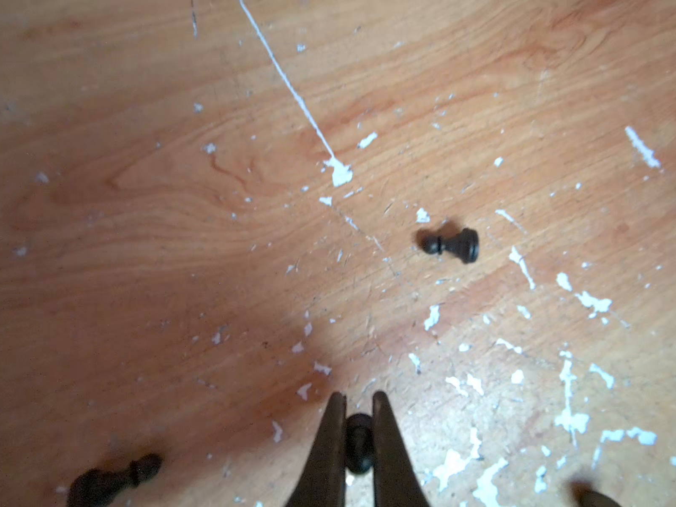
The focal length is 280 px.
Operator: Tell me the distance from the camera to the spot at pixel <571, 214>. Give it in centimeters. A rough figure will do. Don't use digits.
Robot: fourteen centimetres
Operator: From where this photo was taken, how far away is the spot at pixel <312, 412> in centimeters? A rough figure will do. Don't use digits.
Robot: twelve centimetres
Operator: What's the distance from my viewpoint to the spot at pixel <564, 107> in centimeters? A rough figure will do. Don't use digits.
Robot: fourteen centimetres
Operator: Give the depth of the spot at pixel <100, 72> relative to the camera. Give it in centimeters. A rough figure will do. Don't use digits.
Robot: thirteen centimetres
